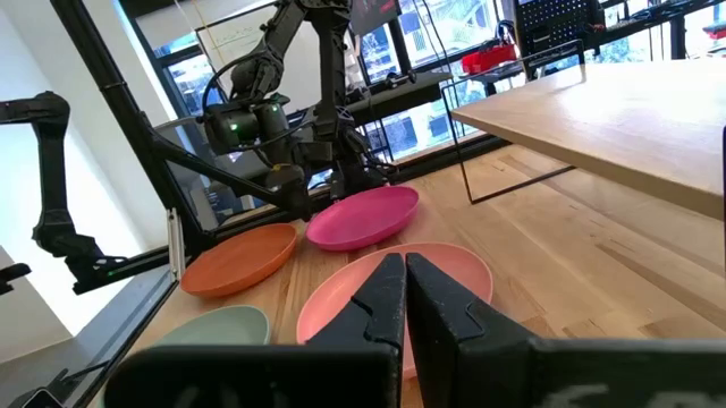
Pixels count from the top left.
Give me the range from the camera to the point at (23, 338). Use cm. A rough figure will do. 222 cm
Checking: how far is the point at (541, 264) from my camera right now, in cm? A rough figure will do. 38 cm
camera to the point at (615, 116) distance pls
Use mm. 272 mm
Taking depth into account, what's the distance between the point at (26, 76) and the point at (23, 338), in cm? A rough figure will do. 194 cm
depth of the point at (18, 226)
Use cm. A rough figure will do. 243 cm
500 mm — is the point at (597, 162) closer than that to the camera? Yes
